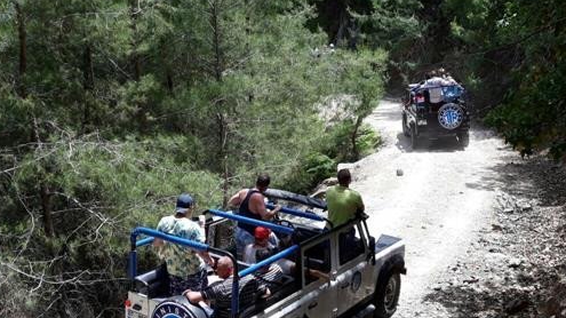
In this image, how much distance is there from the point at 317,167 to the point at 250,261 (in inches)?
529

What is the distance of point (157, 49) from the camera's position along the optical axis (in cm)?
1449

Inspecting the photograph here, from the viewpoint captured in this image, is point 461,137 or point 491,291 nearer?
point 491,291

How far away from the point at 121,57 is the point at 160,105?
1206 millimetres

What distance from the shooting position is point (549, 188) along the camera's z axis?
15.0 meters

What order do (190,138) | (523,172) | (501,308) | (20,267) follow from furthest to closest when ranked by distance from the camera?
(523,172)
(190,138)
(20,267)
(501,308)

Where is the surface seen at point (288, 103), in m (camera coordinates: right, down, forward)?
(0.13, -1.22, 15.61)

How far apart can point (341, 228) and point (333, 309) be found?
962 mm

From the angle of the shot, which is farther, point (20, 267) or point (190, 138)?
point (190, 138)

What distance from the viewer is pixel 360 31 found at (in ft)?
99.1

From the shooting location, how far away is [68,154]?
11626mm

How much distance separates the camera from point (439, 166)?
690 inches

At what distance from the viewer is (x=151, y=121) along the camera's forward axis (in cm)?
1415

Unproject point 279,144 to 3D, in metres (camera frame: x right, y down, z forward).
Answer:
(-0.07, -0.31, 15.34)

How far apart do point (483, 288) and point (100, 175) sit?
6.27m

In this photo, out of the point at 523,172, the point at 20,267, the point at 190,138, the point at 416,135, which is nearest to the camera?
the point at 20,267

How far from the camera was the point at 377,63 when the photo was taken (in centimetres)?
1953

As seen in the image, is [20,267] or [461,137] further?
[461,137]

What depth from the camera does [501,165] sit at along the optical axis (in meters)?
17.4

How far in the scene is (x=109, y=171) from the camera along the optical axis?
11.7 m

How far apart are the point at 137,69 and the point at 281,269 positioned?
8.00 metres

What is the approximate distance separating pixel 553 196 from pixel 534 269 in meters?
4.07

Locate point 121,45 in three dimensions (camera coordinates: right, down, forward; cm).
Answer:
(-285, -201, 1268)
